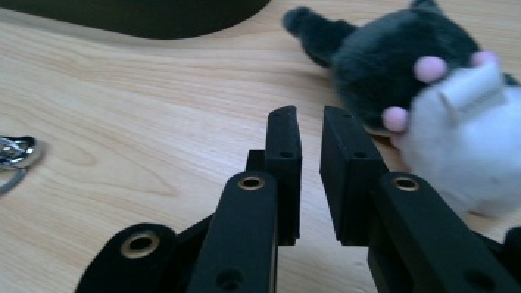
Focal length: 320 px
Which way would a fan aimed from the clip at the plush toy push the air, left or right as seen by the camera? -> Right.
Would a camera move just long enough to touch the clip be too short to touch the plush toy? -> No.
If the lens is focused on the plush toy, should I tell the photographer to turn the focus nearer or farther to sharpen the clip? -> Farther.
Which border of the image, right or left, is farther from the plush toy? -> Left.
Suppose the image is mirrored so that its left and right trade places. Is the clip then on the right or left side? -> Right.
